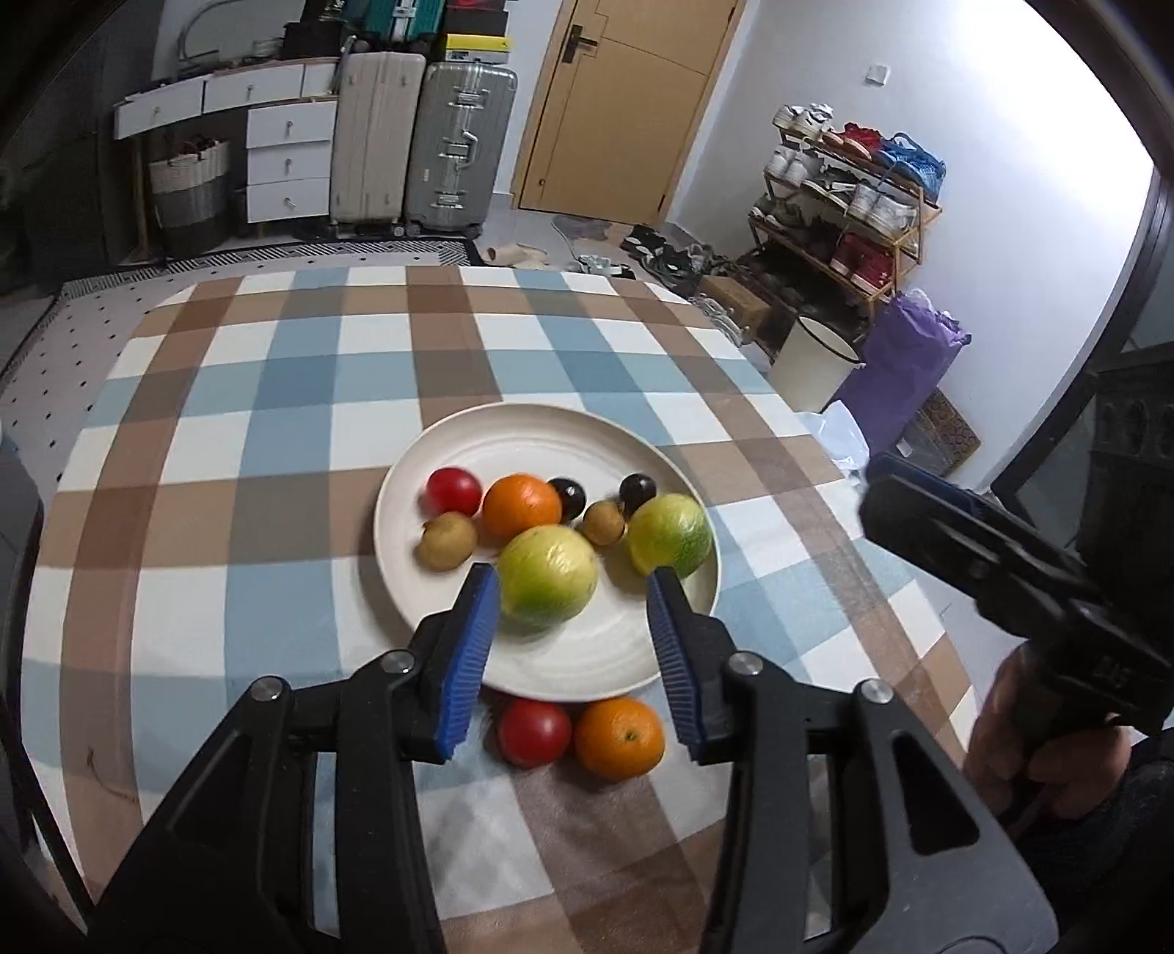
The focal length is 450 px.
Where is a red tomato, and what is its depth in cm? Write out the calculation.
Position in the image: (453, 492)
Opposite edges: (425, 489), (484, 493)
Size in the image = sqrt((484 - 425)^2 + (493 - 489)^2) = 59 px
Physical size ≈ 3.9 cm
Distance from the camera = focal length * physical size / size in the image = 450 * 3.9 / 59 = 29.7 cm
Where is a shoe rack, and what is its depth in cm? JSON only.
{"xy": [841, 213], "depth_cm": 140.3}
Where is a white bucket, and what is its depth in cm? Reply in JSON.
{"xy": [811, 358], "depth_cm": 144.4}
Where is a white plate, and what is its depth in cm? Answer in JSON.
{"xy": [587, 440], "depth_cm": 38.7}
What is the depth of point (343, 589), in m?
0.26
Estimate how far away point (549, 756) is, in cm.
20.1
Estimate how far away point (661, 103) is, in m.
2.14
